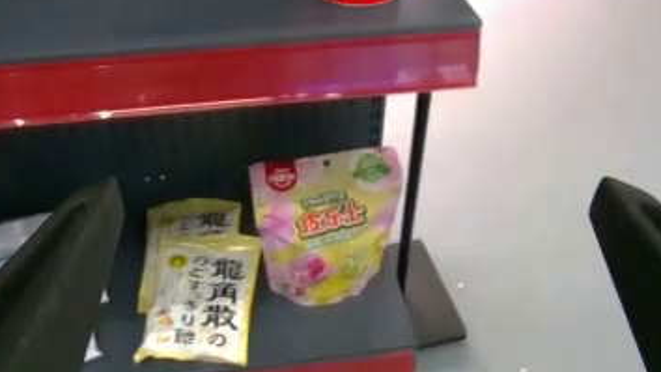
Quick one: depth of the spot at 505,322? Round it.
~150 centimeters.
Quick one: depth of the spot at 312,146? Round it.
~91 centimeters.
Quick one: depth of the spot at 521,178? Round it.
~189 centimeters.
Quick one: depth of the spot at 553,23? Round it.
~252 centimeters.
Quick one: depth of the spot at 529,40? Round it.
~244 centimeters.
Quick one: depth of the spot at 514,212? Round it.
~178 centimeters.
